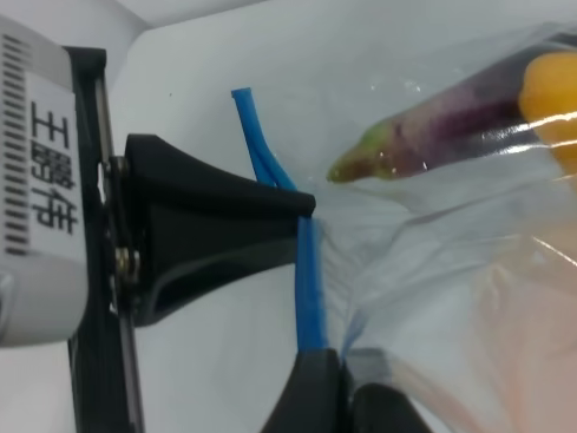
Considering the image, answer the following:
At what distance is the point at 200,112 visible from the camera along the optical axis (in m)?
0.616

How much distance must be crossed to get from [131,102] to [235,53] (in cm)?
15.0

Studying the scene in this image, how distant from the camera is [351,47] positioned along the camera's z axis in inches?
19.89

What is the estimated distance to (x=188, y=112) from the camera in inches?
24.83

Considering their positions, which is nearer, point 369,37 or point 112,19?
point 369,37

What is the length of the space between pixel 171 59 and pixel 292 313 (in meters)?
0.340

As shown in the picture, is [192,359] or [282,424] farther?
[192,359]

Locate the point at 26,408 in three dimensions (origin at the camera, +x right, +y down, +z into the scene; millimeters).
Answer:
(-219, 161, 619)

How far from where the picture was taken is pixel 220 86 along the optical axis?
24.02 inches

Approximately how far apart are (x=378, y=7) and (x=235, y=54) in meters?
0.155

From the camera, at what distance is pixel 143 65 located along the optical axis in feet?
2.385

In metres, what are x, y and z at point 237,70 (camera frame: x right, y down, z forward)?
(-0.042, -0.122, 0.600)

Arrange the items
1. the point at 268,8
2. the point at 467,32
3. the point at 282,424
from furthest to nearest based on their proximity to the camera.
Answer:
the point at 268,8 → the point at 467,32 → the point at 282,424

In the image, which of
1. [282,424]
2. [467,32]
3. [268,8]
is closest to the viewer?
[282,424]

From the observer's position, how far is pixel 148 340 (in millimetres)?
540

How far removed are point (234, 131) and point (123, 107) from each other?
198 millimetres

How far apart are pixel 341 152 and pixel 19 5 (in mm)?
381

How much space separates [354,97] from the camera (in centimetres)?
48.2

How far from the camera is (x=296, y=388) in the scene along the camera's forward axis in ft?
0.331

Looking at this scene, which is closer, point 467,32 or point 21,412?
point 467,32

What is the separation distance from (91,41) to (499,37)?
0.454 m

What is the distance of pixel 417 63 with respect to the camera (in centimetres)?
45.1

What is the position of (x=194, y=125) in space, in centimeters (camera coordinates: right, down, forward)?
(-8.0, -7.7, 61.5)
